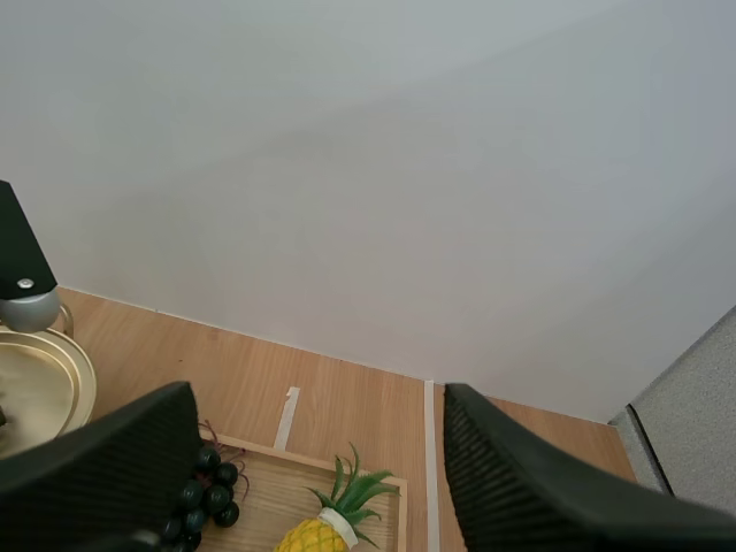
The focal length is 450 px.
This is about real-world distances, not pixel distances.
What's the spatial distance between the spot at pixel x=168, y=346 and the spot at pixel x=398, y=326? About 0.263 meters
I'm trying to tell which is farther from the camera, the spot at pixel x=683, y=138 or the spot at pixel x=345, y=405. The spot at pixel x=345, y=405
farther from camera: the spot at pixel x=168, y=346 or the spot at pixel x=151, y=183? The spot at pixel x=168, y=346
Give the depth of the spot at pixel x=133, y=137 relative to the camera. About 0.401 meters
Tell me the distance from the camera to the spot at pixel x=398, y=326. About 0.517 meters
